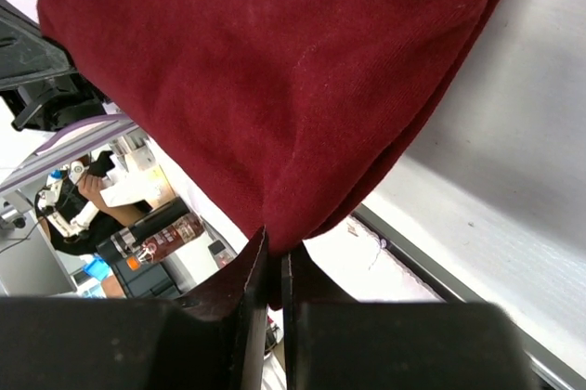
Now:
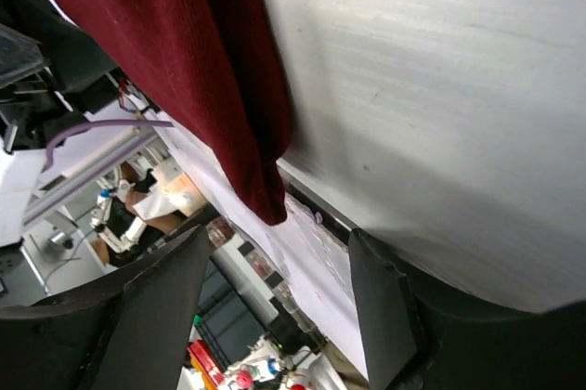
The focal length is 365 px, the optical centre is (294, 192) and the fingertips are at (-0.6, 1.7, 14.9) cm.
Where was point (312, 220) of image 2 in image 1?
[377, 245]
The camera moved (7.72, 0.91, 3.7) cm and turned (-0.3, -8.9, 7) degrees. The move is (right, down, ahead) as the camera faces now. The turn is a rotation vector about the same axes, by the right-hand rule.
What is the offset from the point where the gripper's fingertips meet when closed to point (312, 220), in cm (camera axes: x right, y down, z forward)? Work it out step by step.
Match in image 1: (377, 245)
Lens distortion: small
With the camera's turn undone = (377, 245) rotated by (0.3, 8.9, -7) degrees = (445, 231)
Disparity in x = 445 − 312 = 133 px
Pixels from centre = 445 − 294 = 151 px
Depth = (focal length × move right − pixels from centre × move ahead) ÷ disparity = (365 × 7.72 − 151 × 3.7) ÷ 133 = (2817.8 − 558.7) ÷ 133 = 2259.1 ÷ 133 = 17.0 cm
Right of the camera = (x − centre x) × depth ÷ focal length = (312 − 294) × 17.0 ÷ 365 = 0.8 cm
Down from the camera = (y − centre y) × depth ÷ focal length = (220 − 192) × 17.0 ÷ 365 = 1.3 cm
From the fingertips = (right, down, depth) − fingertips = (0.8, 1.3, 17.0) − (-0.6, 1.7, 14.9) = (1.4, -0.4, 2.1) cm
Between the fingers? no
